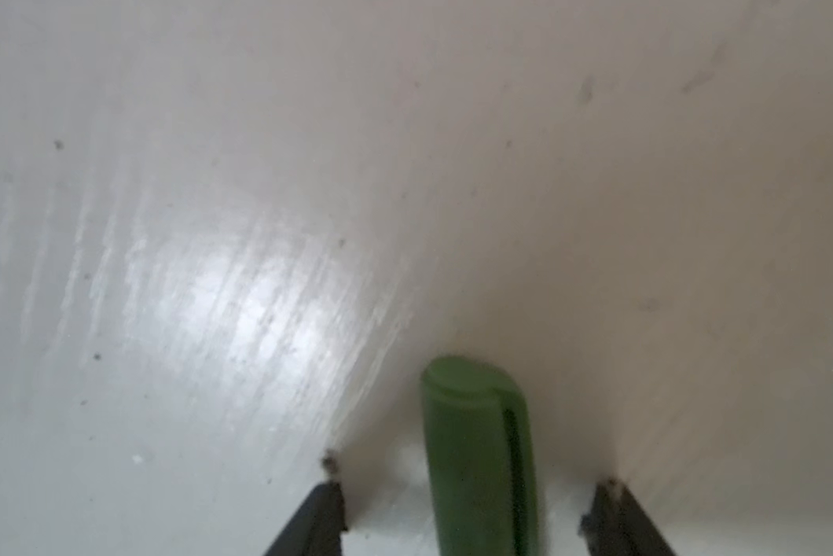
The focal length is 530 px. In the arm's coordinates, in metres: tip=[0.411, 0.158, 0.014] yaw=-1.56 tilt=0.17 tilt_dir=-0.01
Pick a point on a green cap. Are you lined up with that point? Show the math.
Green cap: at (478, 514)
Spot straight below the gripper: (461, 513)
Error right in the image: about 0.002 m
Error up in the image: about 0.008 m
Image right, in the arm's axes = (cos(yaw), sin(yaw)) = (cos(-1.56), sin(-1.56)) = (0.011, -1.000)
Image up, in the arm's axes = (-sin(yaw), cos(yaw)) = (1.000, 0.011)
Move = error right * image right + error up * image up = 0.002 * (0.011, -1.000) + 0.008 * (1.000, 0.011) = (0.008, -0.002) m
New position = tip + move = (0.411, 0.158) + (0.008, -0.002) = (0.419, 0.156) m
Distance to move = sqrt(0.008^2 + (-0.002)^2) = 0.008 m
Lined up (within 0.02 m)? 0.008 < 0.02, so yes
